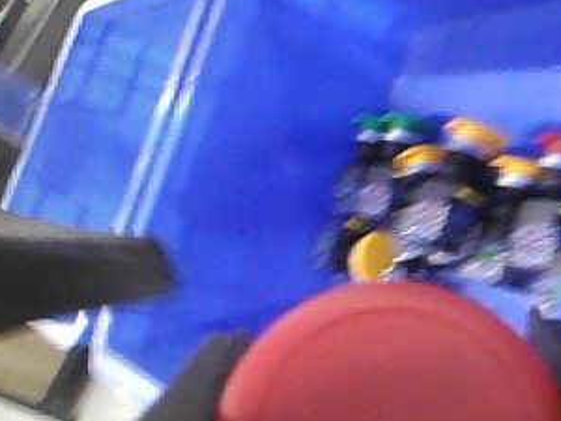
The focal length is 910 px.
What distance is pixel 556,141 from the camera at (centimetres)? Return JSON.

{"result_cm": 47.2}

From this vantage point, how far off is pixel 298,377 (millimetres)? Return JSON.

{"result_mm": 103}

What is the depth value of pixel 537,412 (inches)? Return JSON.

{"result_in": 3.8}

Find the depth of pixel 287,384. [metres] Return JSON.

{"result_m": 0.102}

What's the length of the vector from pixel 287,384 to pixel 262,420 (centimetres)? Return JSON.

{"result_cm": 0.5}

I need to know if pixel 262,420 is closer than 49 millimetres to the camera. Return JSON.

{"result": false}

